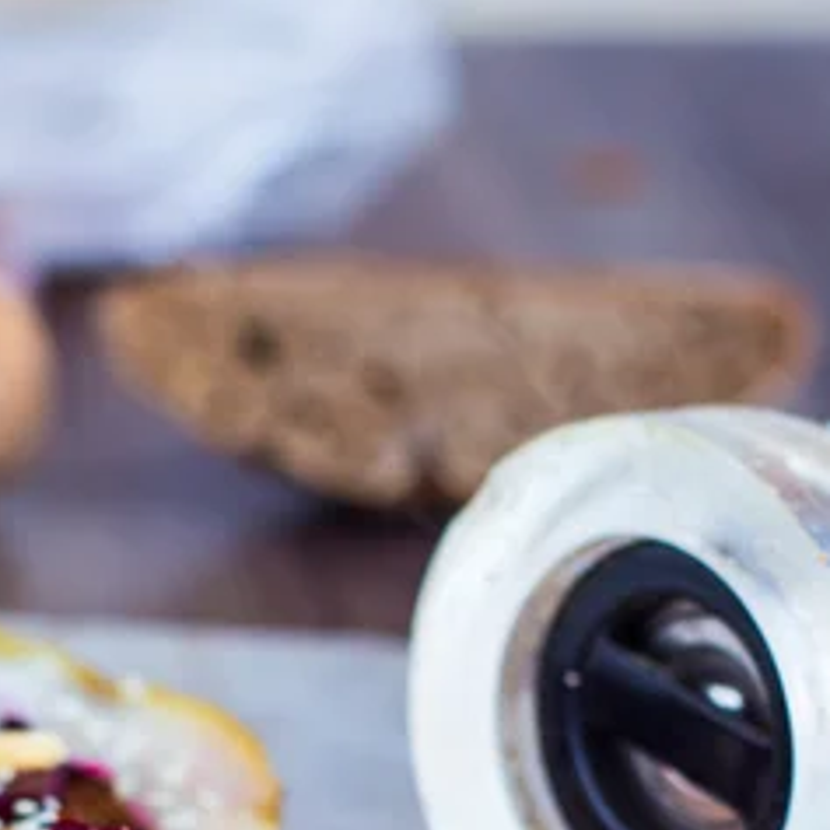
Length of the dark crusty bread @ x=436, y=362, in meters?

0.115 meters.

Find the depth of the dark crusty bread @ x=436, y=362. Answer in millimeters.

704 millimeters.

